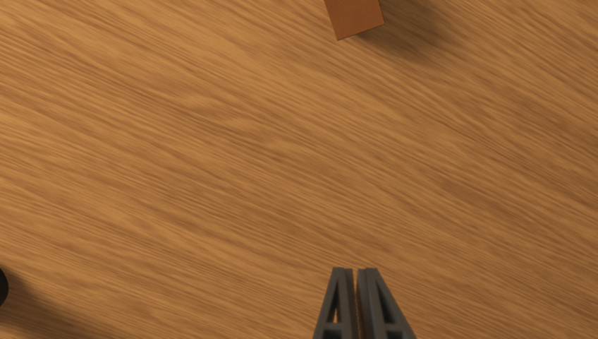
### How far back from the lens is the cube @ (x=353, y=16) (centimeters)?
34.0

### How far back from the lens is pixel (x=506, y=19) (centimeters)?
37.2

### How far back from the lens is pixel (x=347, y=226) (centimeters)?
46.7

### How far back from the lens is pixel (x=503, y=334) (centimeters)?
53.0

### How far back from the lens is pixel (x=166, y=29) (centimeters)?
38.2

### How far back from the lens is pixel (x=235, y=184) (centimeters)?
44.8

